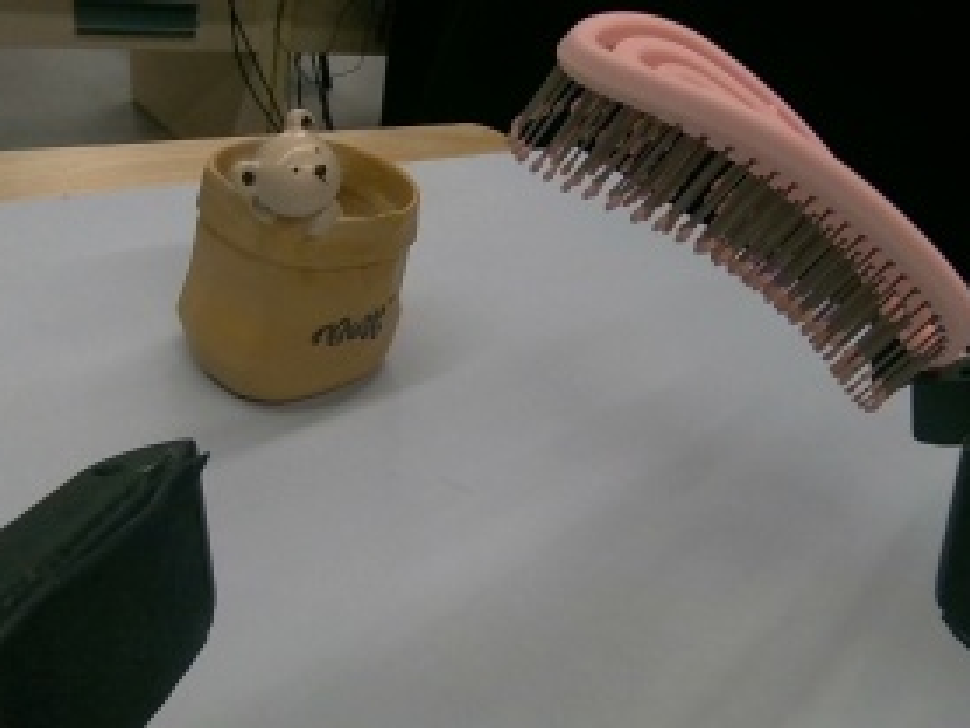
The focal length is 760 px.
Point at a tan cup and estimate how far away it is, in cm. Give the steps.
Position in the image: (288, 299)
Opposite edges: (195, 252), (398, 289)
Apparent size = √((398 − 195)² + (289 − 252)²) = 206 px
True size ≈ 7.4 cm
Distance = focal length × true size / apparent size = 760 × 7.4 / 206 = 27.3 cm
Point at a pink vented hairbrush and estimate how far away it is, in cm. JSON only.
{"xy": [656, 127], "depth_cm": 15.2}
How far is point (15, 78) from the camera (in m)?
1.847
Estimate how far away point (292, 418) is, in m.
0.289
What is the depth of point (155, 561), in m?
0.077
